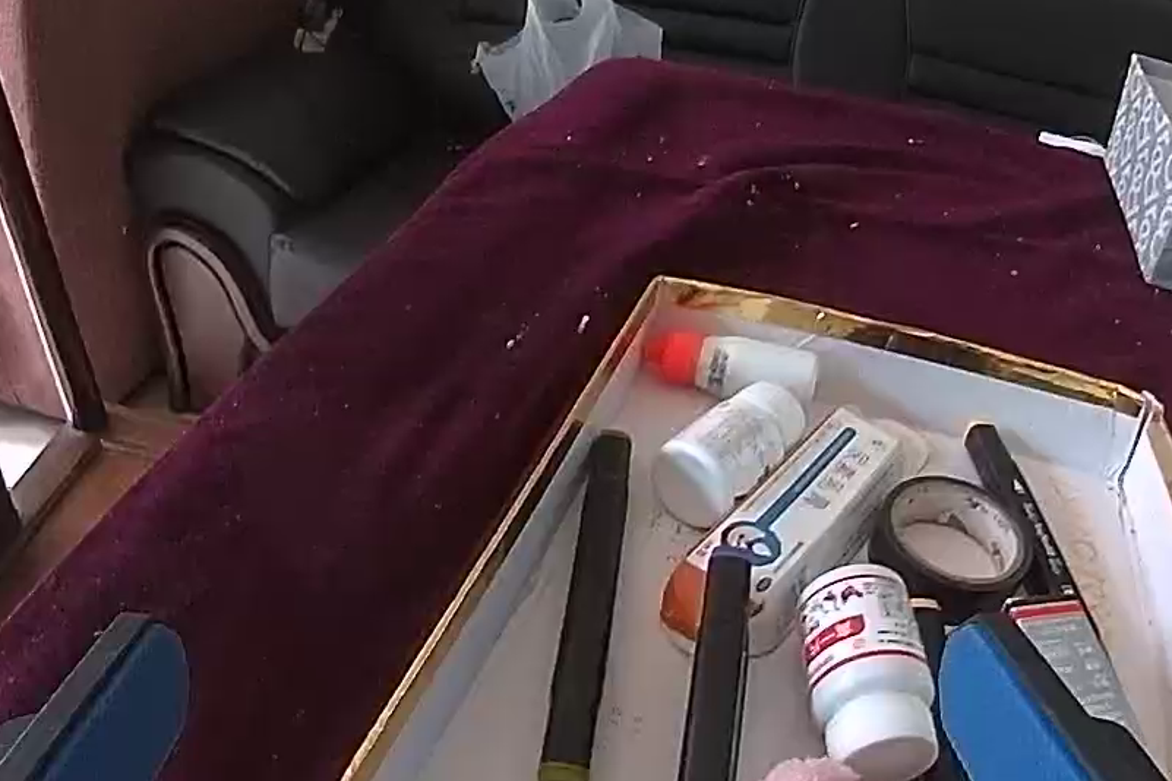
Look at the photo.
To tow the purple cloth at (302,538) toward the nearer side edge of the picture, do you pull it right?
=> no
When pixel columns are numbered from the left, which object has the smaller column index, the white bottle at (741,439) or the tape roll?
=> the white bottle
Which way, left or right, should the view swing so the shot moves off the white bottle at (741,439) and onto the tape roll?
=> right
